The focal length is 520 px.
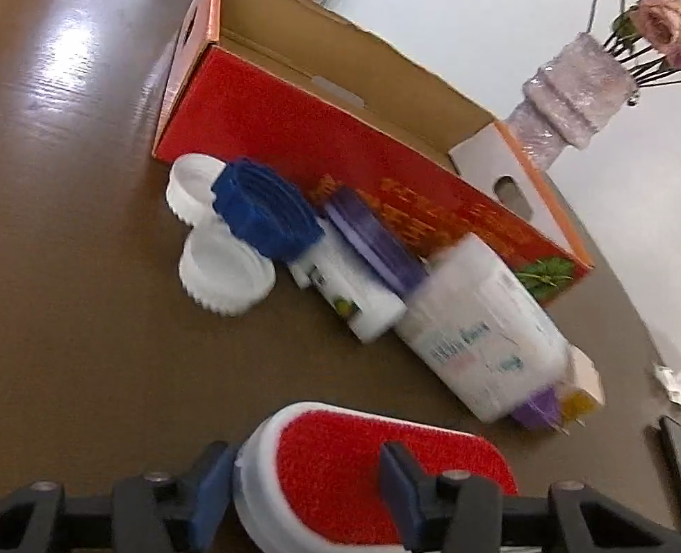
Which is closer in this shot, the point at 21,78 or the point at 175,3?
the point at 21,78

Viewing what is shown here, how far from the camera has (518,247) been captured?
1.131 feet

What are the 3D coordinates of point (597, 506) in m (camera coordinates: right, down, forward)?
(0.049, 0.041, 0.081)

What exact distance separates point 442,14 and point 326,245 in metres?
1.401

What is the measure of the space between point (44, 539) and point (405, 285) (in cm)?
21.0

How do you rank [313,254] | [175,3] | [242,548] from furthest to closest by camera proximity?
[175,3], [313,254], [242,548]

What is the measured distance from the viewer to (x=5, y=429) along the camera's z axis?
12.9 centimetres

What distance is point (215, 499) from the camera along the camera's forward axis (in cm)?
11.2

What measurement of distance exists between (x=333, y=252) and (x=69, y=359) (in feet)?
0.437

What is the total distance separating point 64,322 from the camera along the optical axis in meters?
0.167

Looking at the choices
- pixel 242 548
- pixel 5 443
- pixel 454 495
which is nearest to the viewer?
pixel 454 495

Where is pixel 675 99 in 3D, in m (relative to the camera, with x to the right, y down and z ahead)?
(0.606, -0.334, 0.759)

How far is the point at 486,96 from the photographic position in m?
1.185

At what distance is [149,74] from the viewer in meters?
0.307

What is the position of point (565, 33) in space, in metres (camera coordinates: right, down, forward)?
(0.520, -0.568, 1.023)

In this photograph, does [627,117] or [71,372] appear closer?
[71,372]

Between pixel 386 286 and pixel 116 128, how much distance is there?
0.165 meters

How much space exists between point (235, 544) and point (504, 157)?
45.3 cm

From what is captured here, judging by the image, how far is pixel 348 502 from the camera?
0.134m

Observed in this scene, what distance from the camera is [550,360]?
247 millimetres

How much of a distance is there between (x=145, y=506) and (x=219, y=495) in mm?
36

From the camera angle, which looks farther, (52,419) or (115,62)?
(115,62)

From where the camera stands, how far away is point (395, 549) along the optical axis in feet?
0.437
